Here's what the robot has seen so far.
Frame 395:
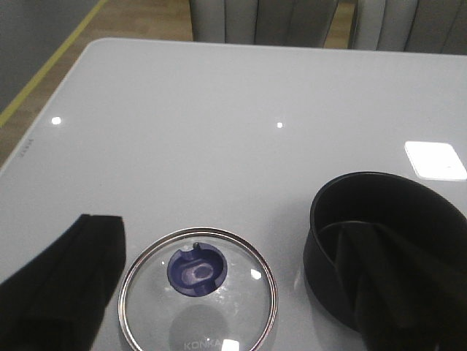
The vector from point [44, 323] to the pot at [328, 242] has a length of 418 millimeters.
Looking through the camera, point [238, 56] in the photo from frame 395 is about 793 millimeters away.
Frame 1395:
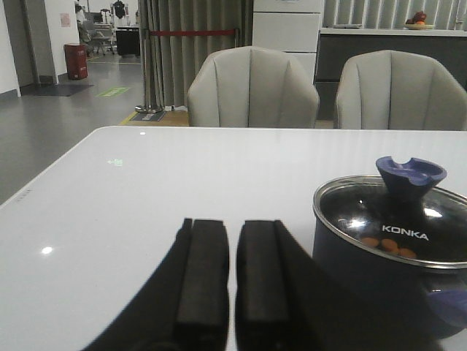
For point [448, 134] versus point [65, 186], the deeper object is point [448, 134].
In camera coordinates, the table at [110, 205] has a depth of 533 millimeters.
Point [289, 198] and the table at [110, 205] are 273 millimeters apart.
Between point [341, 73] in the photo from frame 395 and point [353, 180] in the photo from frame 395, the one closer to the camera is point [353, 180] in the photo from frame 395.
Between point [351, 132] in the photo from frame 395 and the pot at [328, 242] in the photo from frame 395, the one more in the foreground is the pot at [328, 242] in the photo from frame 395.
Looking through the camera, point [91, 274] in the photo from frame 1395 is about 394 millimeters away.
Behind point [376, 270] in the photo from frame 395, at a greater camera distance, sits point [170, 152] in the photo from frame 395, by 479 millimeters.
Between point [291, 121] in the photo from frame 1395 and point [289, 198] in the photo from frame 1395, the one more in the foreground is point [289, 198] in the photo from frame 1395.
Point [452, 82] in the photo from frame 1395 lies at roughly 1241 millimeters from the camera.
